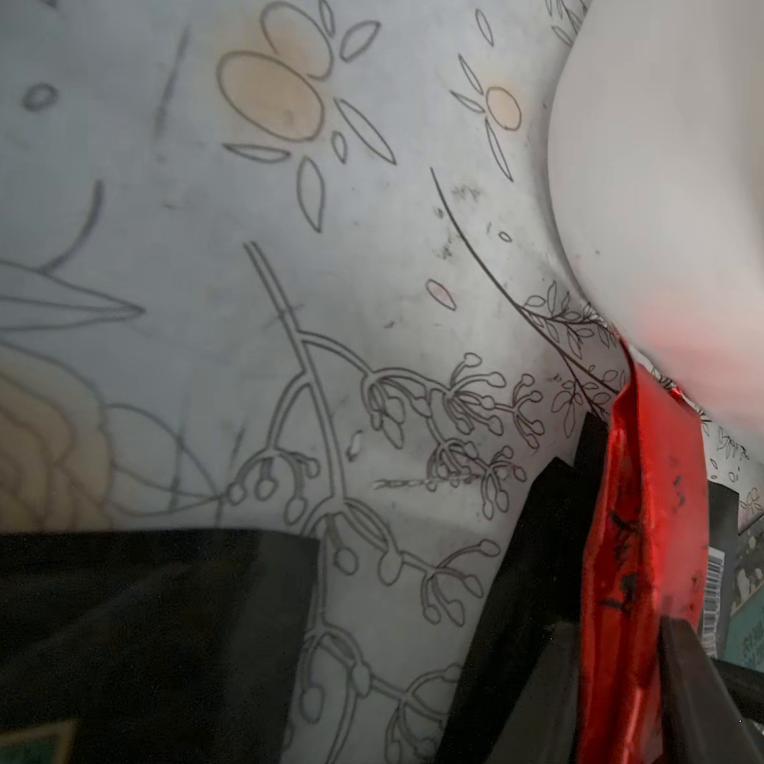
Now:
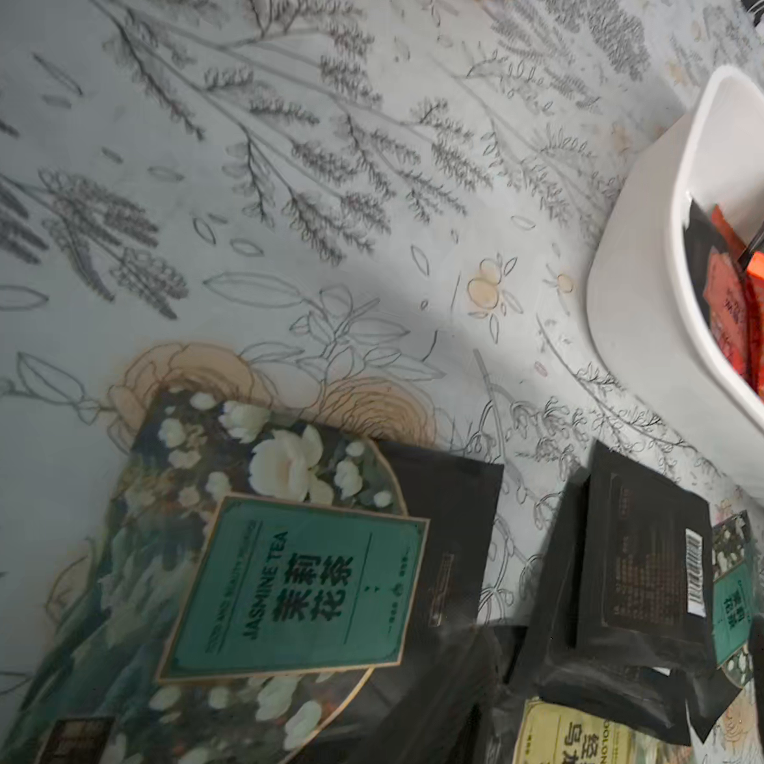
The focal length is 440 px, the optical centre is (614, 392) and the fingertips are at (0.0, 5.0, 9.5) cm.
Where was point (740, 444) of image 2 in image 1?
out of view
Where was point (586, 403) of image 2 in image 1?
[540, 362]
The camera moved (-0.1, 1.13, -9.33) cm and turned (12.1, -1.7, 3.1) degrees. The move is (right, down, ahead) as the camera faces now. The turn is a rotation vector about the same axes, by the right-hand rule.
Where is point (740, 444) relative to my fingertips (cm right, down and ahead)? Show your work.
Match in image 1: out of view, so can't triangulate
Depth ≈ 20.4 cm
Right of the camera = (x − centre x) × depth / focal length = (740 − 614) × 20.4 / 440 = 5.8 cm
Down from the camera = (y − centre y) × depth / focal length = (444 − 392) × 20.4 / 440 = 2.4 cm
Offset = (right, down, depth) − fingertips = (5.8, 2.4, 20.4) − (0.0, 5.0, 9.5) = (5.8, -2.6, 10.9) cm
Would the fingertips close on that exact spot? no
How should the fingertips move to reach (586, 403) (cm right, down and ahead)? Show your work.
Match in image 1: (540, 362)
Lens distortion: small
Corrected for the turn = (540, 362) rotated by (-12.1, 1.7, -3.1) degrees = (554, 459)
Parallax in y = 459 − 403 = 56 px
Pixels from centre = 459 − 392 = 67 px
Depth = (focal length × move down − pixels from centre × move ahead) / parallax = (440 × 1.13 − 67 × (-9.33)) / 56 = (497.2 − (-625.11)) / 56 = 1122.31 / 56 = 20.0 cm
Right of the camera = (x − centre x) × depth / focal length = (586 − 614) × 20.0 / 440 = -1.3 cm
Down from the camera = (y − centre y) × depth / focal length = (403 − 392) × 20.0 / 440 = 0.5 cm
Offset = (right, down, depth) − fingertips = (-1.3, 0.5, 20.0) − (0.0, 5.0, 9.5) = (-1.3, -4.5, 10.5) cm
Would the fingertips close on that exact spot? no
